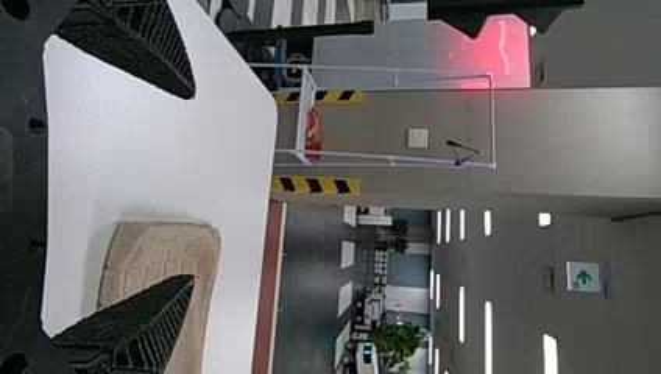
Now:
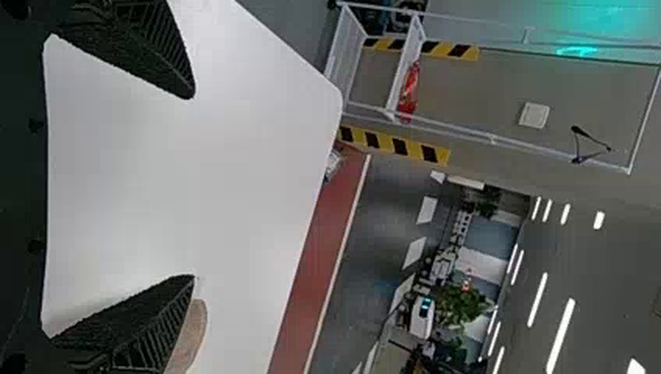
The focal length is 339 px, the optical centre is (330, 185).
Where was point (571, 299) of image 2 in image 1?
[487, 302]
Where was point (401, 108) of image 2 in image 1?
[309, 147]
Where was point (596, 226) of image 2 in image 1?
[487, 233]
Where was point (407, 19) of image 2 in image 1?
[298, 74]
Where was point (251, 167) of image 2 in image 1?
[222, 147]
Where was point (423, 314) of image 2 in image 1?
[367, 359]
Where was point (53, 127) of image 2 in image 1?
[95, 71]
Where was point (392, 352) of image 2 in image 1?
out of view
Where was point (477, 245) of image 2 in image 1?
[399, 280]
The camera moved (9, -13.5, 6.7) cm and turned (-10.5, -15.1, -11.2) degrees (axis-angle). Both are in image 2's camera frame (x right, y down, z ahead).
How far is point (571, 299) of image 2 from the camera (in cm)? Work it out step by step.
Match in image 1: (487, 302)
Lens distortion: small
With the camera's turn undone = (487, 302) rotated by (10.5, 15.1, 11.2) degrees = (575, 289)
Disparity in y = 289 - 299 = -10 px
Pixels from centre = 289 - 185 = 104 px
Depth = (focal length · move down - pixels from centre · move ahead) / disparity = (339 · (-13.5) - 104 · 6.7) / (-10) = (-4576.5 - 696.8) / (-10) = -5273.3 / (-10) = 527.3 cm
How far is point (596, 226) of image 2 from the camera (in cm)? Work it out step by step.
Match in image 1: (487, 233)
Lens distortion: small
With the camera's turn undone = (487, 233) rotated by (10.5, 15.1, 11.2) degrees = (600, 217)
Disparity in y = 217 - 226 = -9 px, too small to triangulate
Estimated depth ≈ 526.1 cm
